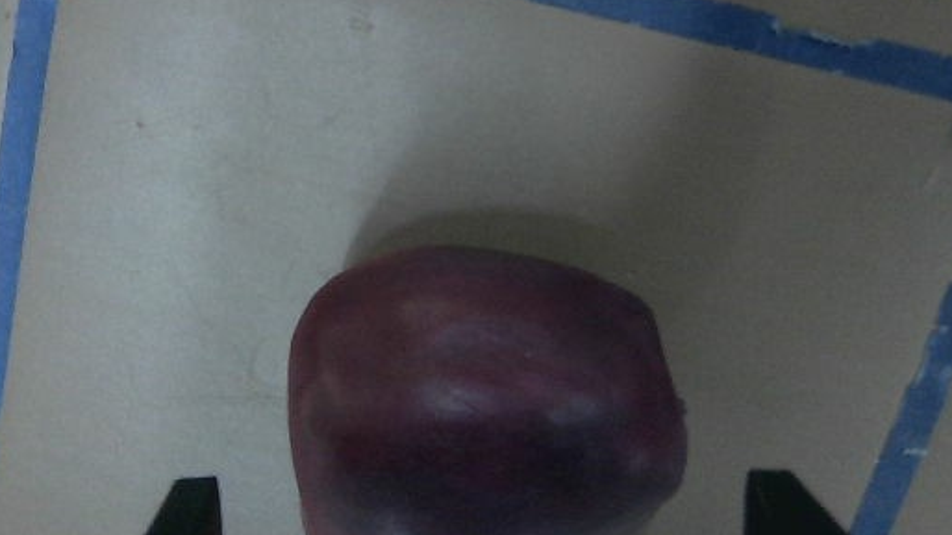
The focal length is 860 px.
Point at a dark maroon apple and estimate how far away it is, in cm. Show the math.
Location: (486, 408)
Edges: (293, 450), (673, 387)
Size in pixels = √((673 − 293)² + (450 − 387)²) = 385 px
True size ≈ 8.2 cm
Depth = focal length × true size ÷ size in pixels = 860 × 8.2 ÷ 385 = 18.3 cm
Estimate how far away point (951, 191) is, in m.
0.20
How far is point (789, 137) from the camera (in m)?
0.20
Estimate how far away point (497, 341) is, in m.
0.17
